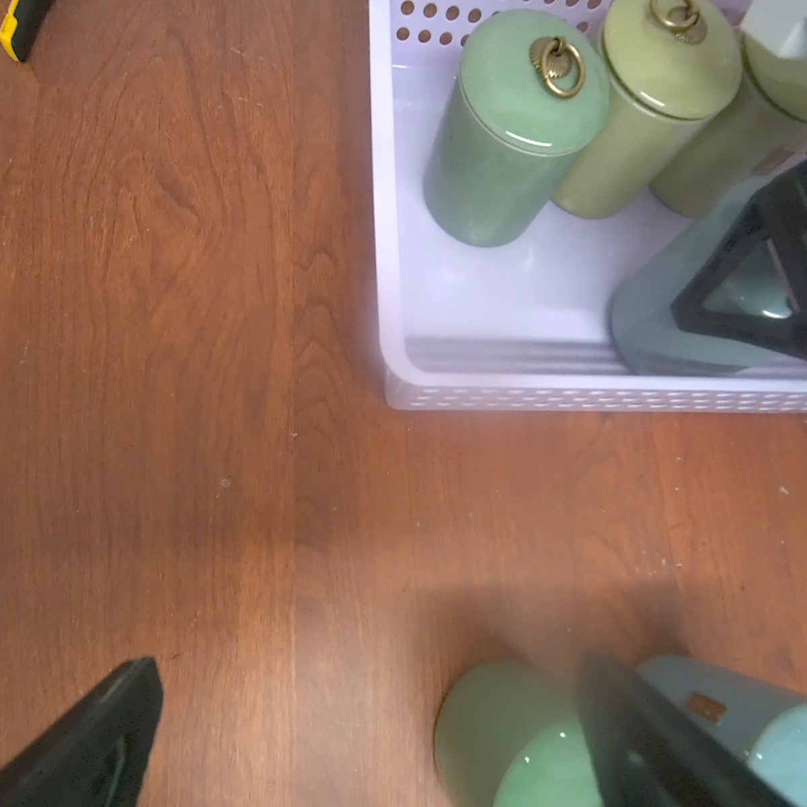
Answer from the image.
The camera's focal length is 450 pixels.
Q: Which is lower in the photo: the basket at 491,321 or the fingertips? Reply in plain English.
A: In the photo, the fingertips appear lower than the basket at 491,321.
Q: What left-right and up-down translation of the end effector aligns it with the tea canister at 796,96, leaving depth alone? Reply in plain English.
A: The horizontal and vertical correction to target the tea canister at 796,96 is 23.2 centimeters to the right and 12.1 centimeters up.
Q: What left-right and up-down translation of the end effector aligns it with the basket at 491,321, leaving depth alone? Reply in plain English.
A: The horizontal and vertical correction to target the basket is 7.7 centimeters to the right and 0.4 centimeters up.
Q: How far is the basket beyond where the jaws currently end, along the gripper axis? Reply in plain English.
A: Ignoring sideways offset, the basket is ahead of the fingertips along the gripper's axis by 22.5 centimeters.
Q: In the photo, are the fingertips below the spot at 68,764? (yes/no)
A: No.
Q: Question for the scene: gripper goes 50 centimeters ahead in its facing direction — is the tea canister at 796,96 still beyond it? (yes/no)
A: no
